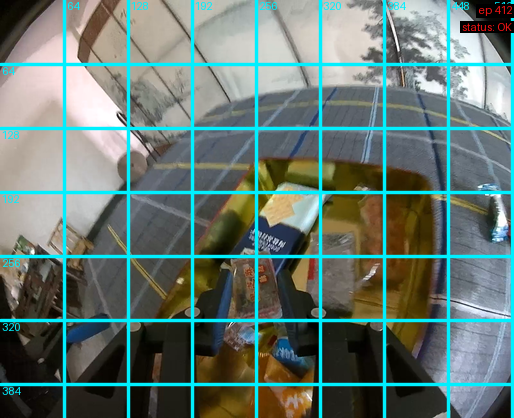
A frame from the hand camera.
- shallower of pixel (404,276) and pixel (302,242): Pixel (404,276)
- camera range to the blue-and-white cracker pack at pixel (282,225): 18 centimeters
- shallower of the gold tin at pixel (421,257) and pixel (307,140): The gold tin at pixel (421,257)
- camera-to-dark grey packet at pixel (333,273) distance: 13 centimeters
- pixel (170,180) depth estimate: 40 centimeters
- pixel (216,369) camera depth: 14 centimeters
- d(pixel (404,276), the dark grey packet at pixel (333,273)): 6 centimeters
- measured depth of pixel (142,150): 239 centimeters
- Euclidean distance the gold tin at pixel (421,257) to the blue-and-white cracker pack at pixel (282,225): 13 centimeters
